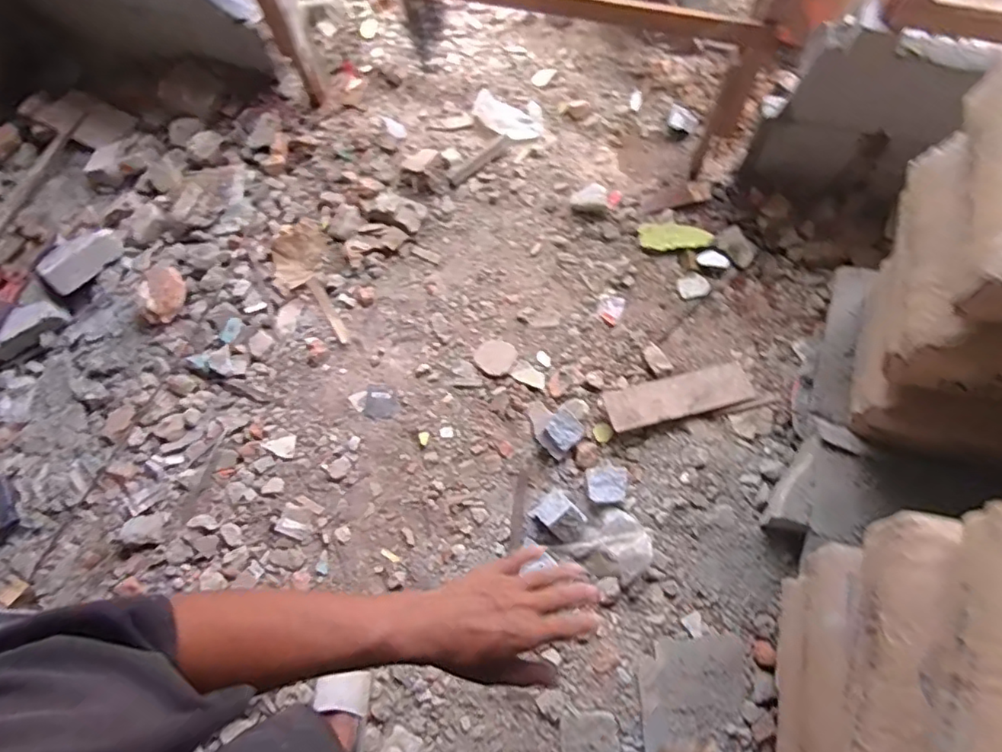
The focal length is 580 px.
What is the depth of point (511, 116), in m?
1.665
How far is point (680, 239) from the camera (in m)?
1.462
